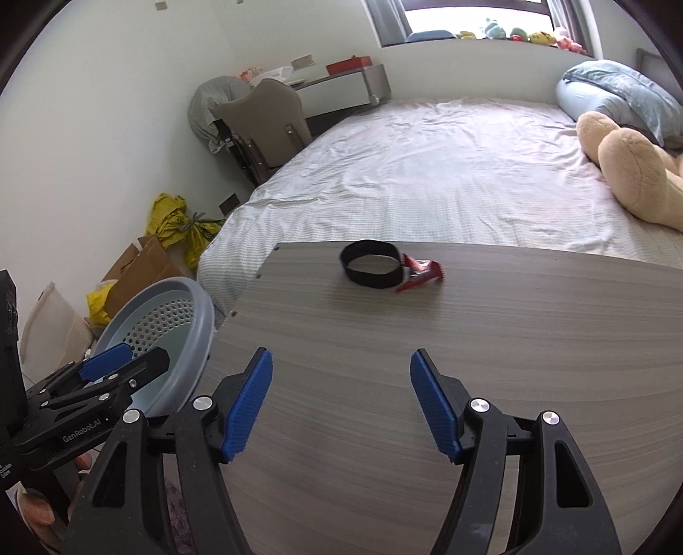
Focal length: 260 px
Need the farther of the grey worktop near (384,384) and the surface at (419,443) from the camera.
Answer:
The grey worktop near (384,384) lies farther out.
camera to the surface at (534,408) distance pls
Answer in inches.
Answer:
Depth: 4.8 in.
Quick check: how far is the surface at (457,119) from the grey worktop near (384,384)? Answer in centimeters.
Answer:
I'd say 106.1 cm.
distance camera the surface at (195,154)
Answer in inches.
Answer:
Close to 50.2 in.
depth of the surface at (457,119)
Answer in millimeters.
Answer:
Estimated at 812 mm.
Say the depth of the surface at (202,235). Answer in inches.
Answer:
It's 49.2 in away.
